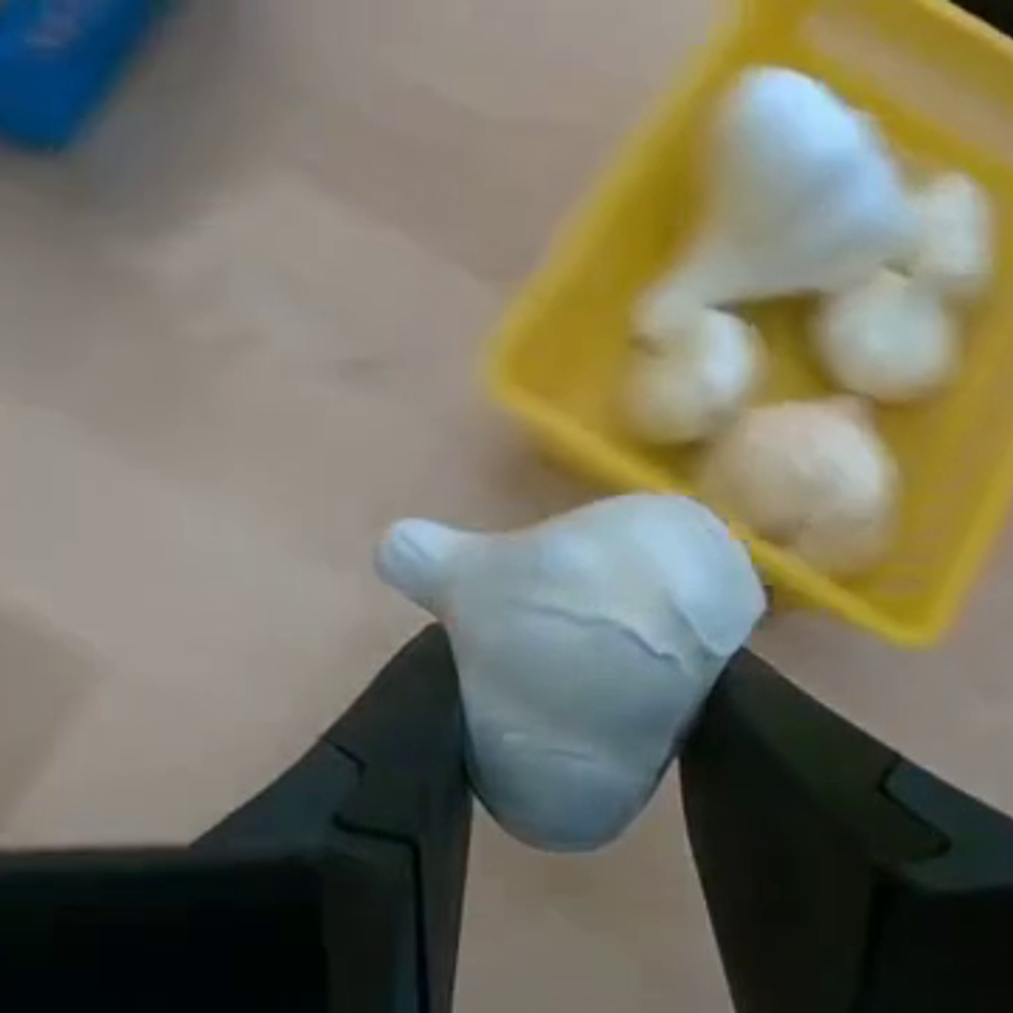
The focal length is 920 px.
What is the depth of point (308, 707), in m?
0.23
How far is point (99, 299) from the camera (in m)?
0.25
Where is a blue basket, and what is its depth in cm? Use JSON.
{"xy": [26, 68], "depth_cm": 21.4}
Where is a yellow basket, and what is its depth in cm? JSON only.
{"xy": [983, 111], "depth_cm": 23.9}
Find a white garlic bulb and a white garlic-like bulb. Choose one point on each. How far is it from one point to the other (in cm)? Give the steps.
White garlic bulb: at (693, 370), depth: about 22.9 cm
White garlic-like bulb: at (887, 341), depth: about 23.7 cm
Difference in the image plane: about 5.3 cm
Depth difference = 23.7 - 22.9 = 0.8 cm
Total distance = sqrt(difference in the image plane^2 + depth difference^2) = sqrt(5.3^2 + 0.8^2) = 5.4 cm
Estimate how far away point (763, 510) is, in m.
0.21
